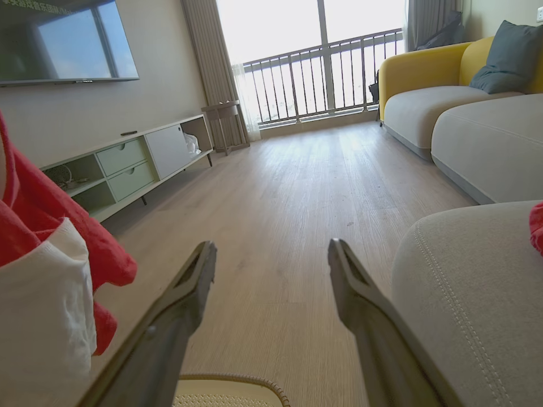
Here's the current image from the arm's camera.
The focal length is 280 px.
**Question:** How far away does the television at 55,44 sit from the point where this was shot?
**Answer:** about 61.4 inches

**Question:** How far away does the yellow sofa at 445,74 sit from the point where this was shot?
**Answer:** about 90.1 inches

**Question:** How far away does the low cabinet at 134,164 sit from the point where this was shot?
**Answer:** about 68.9 inches

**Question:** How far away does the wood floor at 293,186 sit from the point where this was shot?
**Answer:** about 71.4 inches

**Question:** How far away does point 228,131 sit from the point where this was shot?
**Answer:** about 136.0 inches

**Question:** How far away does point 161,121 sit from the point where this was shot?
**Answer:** about 102.8 inches

